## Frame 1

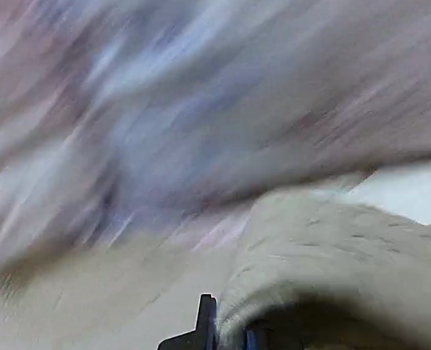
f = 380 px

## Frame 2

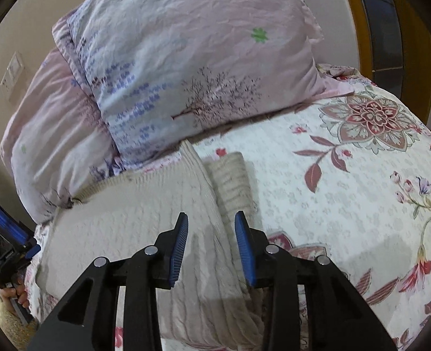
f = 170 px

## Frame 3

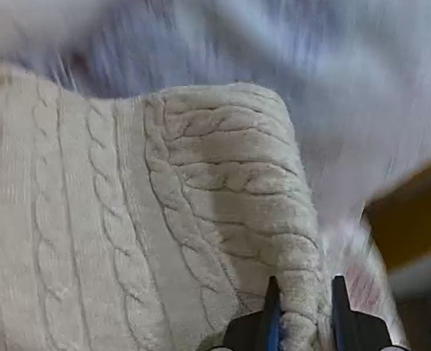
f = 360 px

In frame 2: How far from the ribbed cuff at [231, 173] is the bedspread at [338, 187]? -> ~4.6 inches
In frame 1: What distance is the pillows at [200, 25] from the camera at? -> ~10.2 inches
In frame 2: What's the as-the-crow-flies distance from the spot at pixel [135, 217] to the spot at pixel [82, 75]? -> ~11.5 inches
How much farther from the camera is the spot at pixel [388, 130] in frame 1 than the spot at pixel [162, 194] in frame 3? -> 5.6 inches
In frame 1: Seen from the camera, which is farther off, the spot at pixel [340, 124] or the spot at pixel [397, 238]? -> the spot at pixel [340, 124]
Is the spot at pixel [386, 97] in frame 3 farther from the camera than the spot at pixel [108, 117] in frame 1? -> no
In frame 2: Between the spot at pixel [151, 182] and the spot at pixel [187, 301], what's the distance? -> ~7.0 inches
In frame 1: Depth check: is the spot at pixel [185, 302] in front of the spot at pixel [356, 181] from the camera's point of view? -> yes
